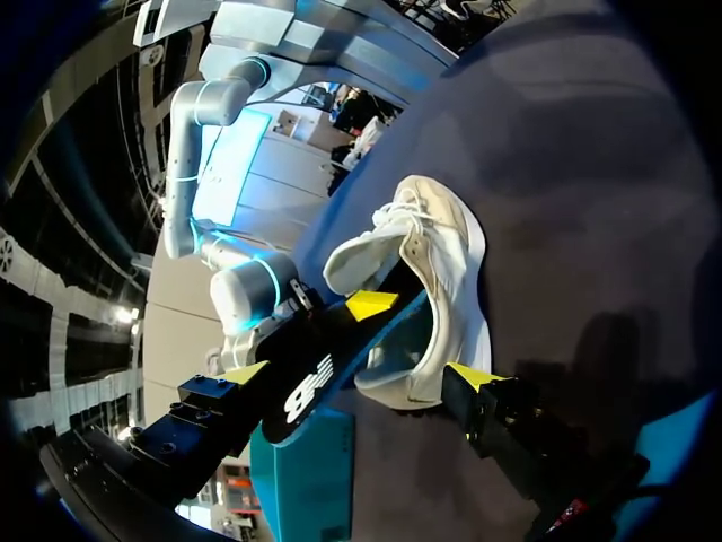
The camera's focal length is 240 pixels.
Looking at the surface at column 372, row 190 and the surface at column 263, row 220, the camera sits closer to the surface at column 372, row 190.
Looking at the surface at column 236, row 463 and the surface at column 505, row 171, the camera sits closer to the surface at column 505, row 171.
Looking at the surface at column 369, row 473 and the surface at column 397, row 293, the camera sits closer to the surface at column 397, row 293.
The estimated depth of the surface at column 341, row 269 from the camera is 8.3 in.
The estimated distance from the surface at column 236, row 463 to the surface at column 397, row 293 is 111.5 in.
